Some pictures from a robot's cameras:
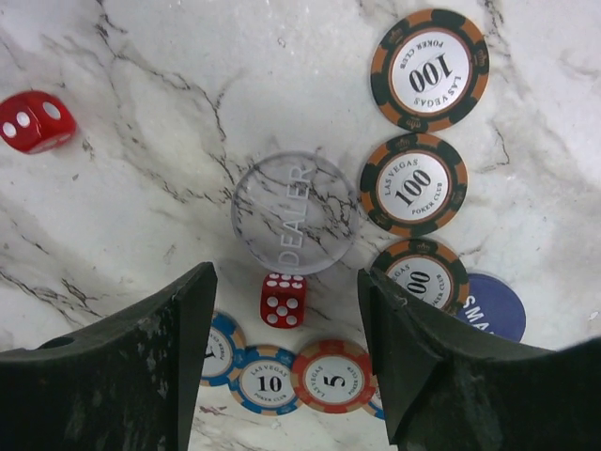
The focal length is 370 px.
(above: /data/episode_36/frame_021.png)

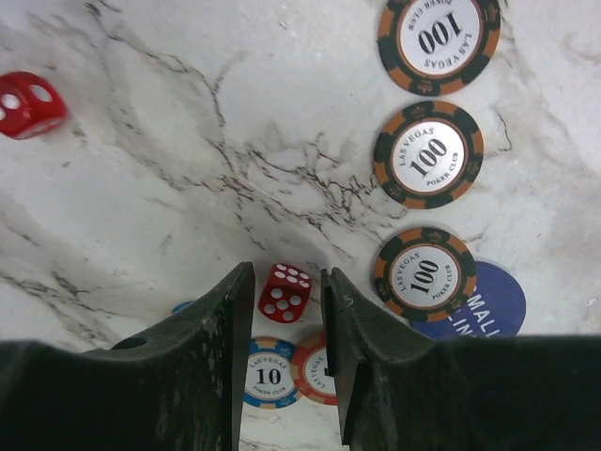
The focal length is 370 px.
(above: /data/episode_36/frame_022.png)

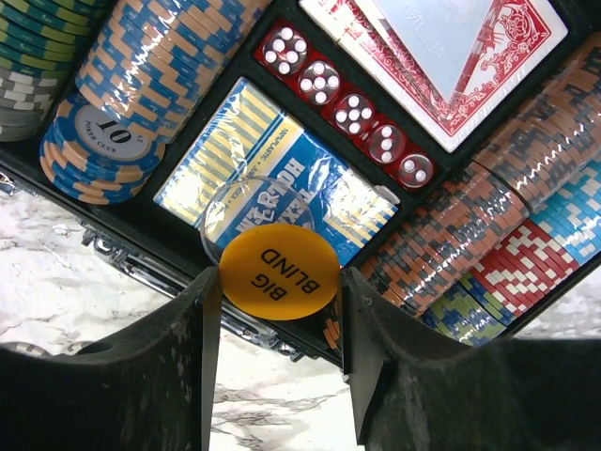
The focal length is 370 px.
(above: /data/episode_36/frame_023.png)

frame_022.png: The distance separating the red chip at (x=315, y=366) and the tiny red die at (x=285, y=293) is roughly 44 mm.
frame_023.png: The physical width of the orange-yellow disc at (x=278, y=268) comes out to 45 mm.
